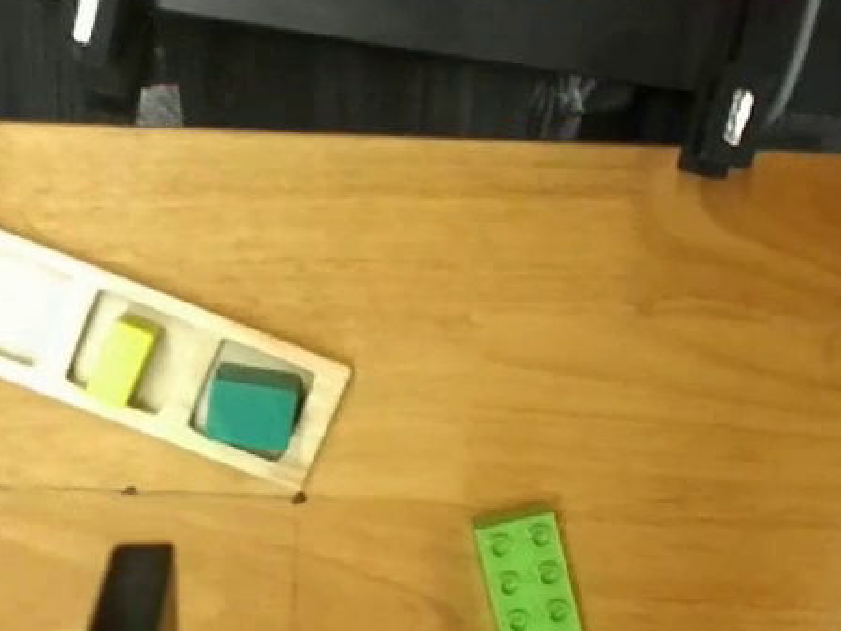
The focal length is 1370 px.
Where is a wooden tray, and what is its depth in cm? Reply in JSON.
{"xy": [47, 375], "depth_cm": 52.9}
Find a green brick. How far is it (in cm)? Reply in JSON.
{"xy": [529, 590], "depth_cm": 53.5}
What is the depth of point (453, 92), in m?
1.19
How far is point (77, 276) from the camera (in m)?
0.52
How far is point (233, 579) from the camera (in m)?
0.55
